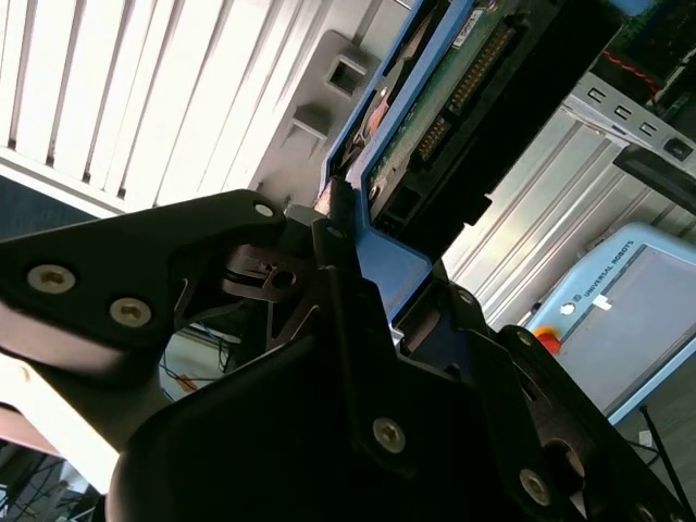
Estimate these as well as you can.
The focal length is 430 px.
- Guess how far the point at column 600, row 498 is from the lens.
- Roughly 86 mm.
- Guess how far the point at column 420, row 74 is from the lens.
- Roughly 144 mm.
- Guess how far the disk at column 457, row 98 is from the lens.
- Roughly 117 mm.
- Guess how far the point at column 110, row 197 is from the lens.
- Roughly 491 mm.
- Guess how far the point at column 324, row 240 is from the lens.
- Roughly 110 mm.
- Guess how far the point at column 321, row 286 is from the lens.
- Roughly 96 mm.
